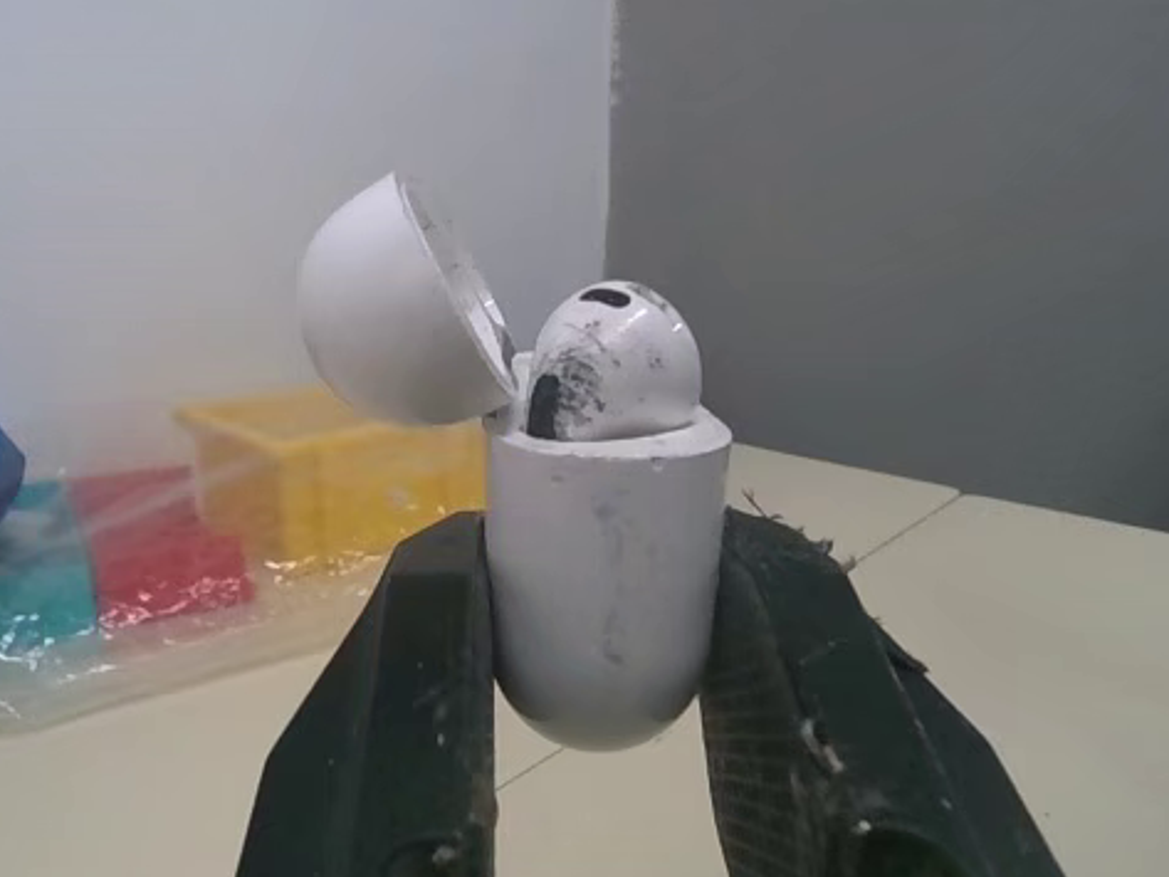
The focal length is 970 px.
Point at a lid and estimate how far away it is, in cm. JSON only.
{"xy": [404, 332], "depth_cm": 7.6}
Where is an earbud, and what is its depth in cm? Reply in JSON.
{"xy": [619, 371], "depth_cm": 7.6}
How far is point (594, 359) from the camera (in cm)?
7.6
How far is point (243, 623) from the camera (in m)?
0.436
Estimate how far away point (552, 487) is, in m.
0.075
